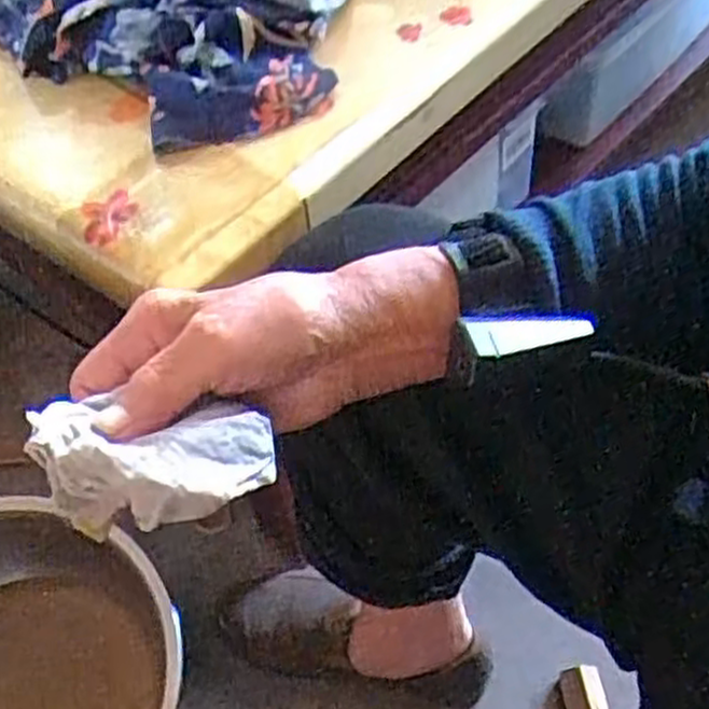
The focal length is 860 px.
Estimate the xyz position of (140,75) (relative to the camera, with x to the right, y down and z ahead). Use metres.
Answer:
(-0.144, -0.187, 0.598)

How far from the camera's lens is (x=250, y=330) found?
0.383 m

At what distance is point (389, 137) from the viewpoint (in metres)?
0.582

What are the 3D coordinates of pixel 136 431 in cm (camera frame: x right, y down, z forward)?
(-9.6, 3.4, 37.4)

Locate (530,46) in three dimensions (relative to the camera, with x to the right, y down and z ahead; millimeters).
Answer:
(133, -232, 676)

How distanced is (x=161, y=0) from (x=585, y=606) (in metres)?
0.485

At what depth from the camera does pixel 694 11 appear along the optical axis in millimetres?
1148

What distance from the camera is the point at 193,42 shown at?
1.940 feet

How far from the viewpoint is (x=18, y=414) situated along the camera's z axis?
101.9 centimetres

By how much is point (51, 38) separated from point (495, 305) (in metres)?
0.385

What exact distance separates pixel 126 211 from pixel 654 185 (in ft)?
1.020

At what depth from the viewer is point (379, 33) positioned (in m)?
0.625

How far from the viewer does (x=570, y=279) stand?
1.407 feet

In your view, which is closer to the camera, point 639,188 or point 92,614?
point 639,188

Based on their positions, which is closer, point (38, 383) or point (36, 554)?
point (36, 554)

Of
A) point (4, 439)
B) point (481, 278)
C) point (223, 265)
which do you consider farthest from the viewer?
point (4, 439)

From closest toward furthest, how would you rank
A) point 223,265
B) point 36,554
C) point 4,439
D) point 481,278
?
point 481,278, point 223,265, point 36,554, point 4,439

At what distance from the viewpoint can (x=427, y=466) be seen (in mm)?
546

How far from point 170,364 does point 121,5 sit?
33.3cm

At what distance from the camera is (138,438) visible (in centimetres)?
37.2

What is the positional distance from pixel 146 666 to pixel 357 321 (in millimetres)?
687

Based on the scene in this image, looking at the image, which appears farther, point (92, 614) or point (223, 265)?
point (92, 614)

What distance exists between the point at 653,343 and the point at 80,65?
429 millimetres
